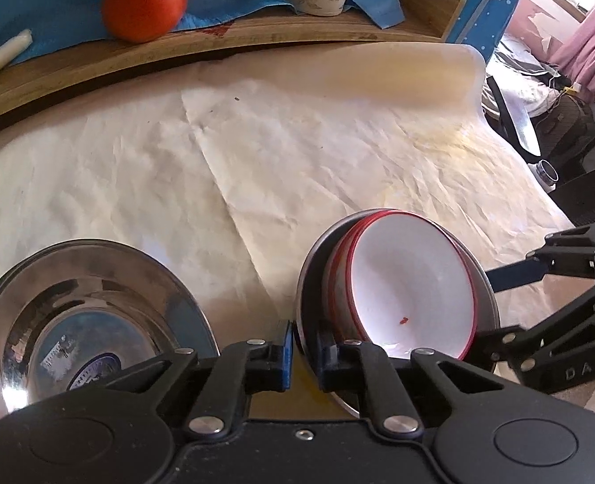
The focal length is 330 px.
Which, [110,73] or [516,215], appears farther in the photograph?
[516,215]

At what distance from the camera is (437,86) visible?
1.070 ft

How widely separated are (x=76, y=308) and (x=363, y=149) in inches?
9.92

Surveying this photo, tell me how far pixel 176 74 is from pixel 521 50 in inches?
92.70

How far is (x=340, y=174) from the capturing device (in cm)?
26.0

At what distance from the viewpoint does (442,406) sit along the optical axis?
65mm

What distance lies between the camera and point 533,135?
49.2 cm

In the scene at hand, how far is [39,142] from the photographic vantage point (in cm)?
20.7

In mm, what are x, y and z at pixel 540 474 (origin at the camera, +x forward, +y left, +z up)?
(36, -43, -41)

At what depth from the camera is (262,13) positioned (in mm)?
258

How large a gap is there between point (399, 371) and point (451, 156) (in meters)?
0.28

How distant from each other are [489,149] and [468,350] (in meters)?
0.28

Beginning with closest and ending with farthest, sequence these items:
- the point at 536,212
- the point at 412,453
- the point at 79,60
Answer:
the point at 412,453 < the point at 79,60 < the point at 536,212

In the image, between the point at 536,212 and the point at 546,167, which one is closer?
the point at 536,212

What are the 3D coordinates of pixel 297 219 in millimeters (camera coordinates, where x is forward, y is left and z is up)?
(231, 0, 16)

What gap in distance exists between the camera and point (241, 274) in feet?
0.66

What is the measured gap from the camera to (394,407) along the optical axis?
64 millimetres

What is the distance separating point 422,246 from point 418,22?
333 mm

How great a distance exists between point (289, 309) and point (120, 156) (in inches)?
6.85

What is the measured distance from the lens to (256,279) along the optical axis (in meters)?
0.20

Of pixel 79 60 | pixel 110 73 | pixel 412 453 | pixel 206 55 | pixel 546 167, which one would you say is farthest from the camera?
pixel 546 167

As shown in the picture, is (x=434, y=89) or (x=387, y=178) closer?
(x=387, y=178)

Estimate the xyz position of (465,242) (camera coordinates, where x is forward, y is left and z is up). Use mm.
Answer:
(252, -139, 0)
